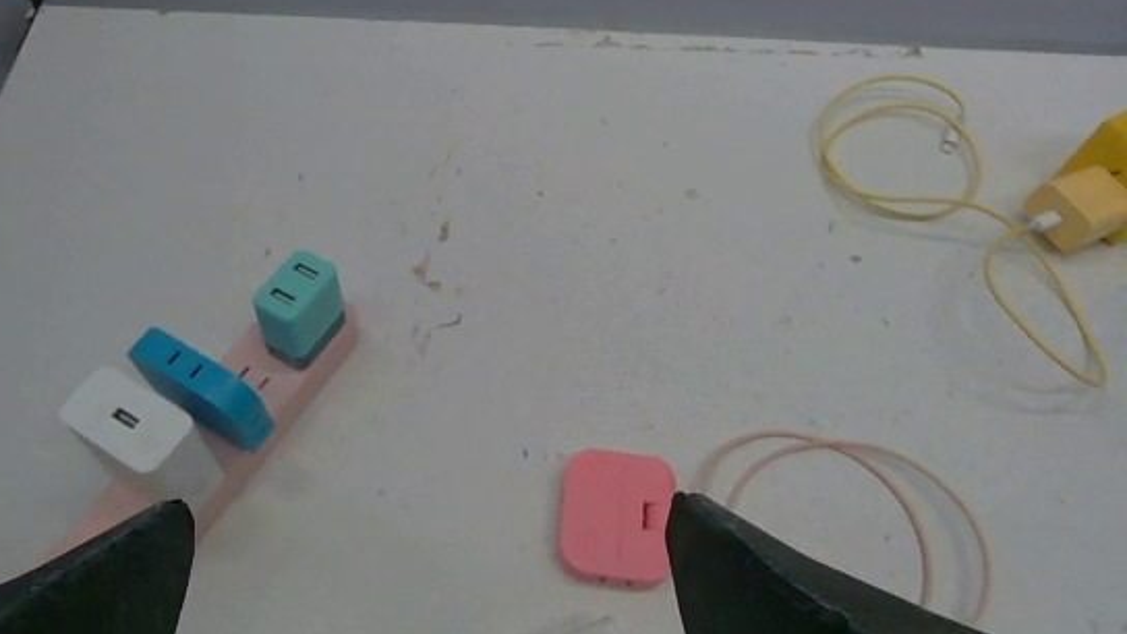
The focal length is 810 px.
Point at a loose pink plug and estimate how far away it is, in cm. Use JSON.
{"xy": [616, 519], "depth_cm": 39.0}
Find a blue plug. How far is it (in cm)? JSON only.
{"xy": [199, 384], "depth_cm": 34.3}
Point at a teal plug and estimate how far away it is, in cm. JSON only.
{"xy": [299, 301], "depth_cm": 38.0}
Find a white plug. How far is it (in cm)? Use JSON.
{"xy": [127, 423], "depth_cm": 33.5}
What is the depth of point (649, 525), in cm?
39.1
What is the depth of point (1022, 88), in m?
0.582
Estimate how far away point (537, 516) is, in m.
0.407
